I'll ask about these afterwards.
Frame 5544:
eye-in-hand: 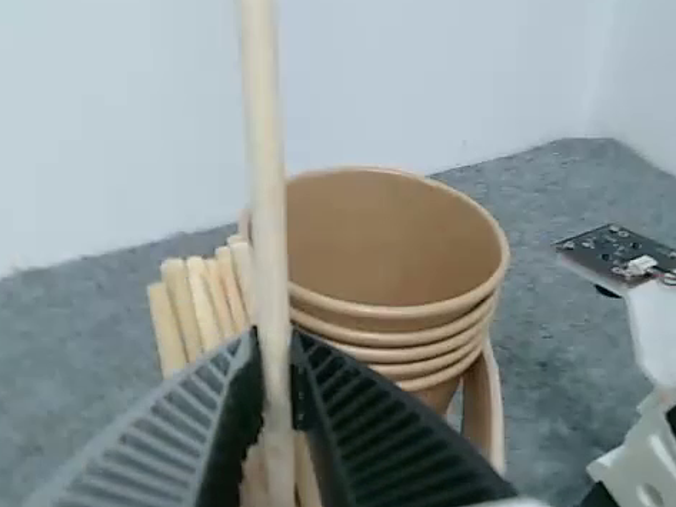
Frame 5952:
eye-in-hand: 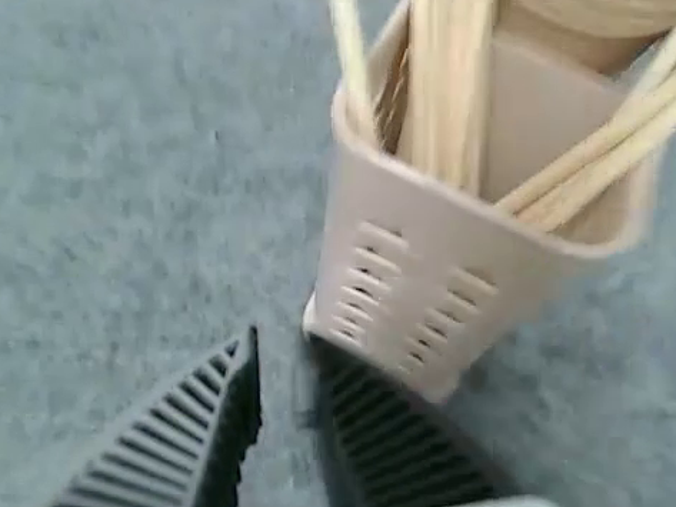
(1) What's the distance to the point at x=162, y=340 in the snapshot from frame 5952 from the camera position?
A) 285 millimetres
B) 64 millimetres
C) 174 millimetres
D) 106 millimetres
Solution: A) 285 millimetres
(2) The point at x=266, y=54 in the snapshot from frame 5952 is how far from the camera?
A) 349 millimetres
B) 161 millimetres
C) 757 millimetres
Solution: A) 349 millimetres
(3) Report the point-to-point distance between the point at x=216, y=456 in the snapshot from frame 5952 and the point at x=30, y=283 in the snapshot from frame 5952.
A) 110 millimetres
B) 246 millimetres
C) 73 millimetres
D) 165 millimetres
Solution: B) 246 millimetres
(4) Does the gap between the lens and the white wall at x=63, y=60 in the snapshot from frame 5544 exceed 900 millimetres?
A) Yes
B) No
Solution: B) No
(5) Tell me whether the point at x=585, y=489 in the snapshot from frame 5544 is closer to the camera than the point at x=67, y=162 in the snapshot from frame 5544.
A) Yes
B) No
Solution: A) Yes
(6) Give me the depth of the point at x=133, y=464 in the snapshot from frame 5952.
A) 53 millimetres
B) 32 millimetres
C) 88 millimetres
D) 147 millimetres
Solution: C) 88 millimetres
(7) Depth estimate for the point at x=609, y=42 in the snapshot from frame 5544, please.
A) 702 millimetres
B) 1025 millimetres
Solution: A) 702 millimetres
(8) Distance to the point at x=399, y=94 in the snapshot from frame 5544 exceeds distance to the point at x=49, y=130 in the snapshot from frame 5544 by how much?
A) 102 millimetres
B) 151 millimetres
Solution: B) 151 millimetres
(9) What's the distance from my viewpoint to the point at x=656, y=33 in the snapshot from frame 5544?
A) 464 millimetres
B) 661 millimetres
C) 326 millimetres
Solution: B) 661 millimetres
